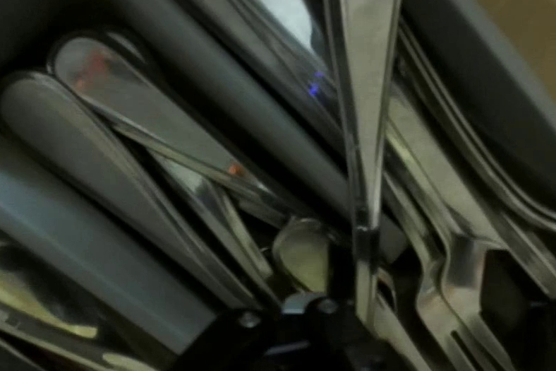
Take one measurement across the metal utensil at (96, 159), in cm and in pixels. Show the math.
Real size ≈ 9.1 cm
Endpoints: (5, 81), (248, 289)
Apparent size = √((248 − 5)² + (289 − 81)²) = 320 px
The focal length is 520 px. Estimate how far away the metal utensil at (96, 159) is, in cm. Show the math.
Distance = focal length × real size / apparent size = 520 × 9.1 / 320 = 14.8 cm
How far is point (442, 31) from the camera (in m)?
0.151
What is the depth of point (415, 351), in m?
0.181
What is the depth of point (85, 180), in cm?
15.3
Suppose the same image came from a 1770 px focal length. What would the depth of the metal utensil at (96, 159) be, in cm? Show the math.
Distance = focal length × real size / apparent size = 1770 × 9.1 / 320 = 50.3 cm
